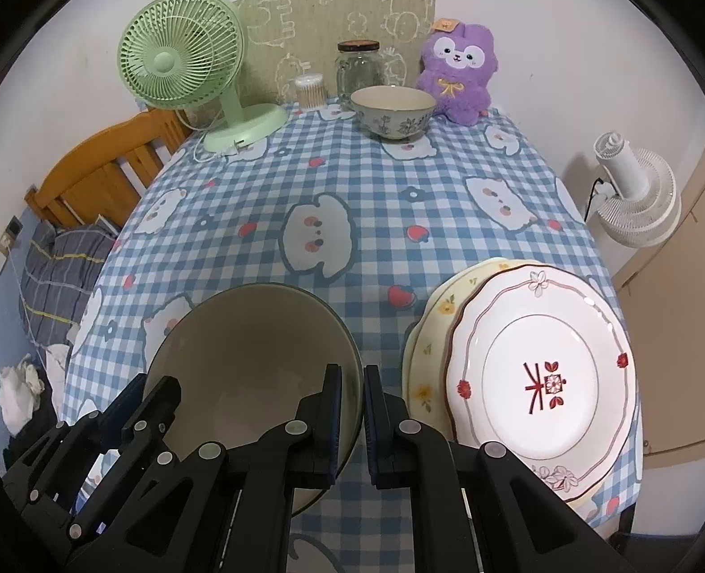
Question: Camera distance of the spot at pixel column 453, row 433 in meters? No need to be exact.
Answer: 0.14

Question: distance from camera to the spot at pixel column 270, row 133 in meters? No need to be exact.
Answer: 0.42

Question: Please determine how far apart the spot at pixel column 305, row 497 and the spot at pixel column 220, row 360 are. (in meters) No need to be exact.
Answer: 0.09

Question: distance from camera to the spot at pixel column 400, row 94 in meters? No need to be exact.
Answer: 0.36

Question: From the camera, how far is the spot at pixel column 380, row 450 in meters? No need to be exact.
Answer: 0.07

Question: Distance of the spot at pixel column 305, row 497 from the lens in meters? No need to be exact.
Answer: 0.09

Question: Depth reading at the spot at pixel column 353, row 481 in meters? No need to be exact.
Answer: 0.16

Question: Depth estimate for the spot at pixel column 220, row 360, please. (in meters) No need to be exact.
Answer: 0.15

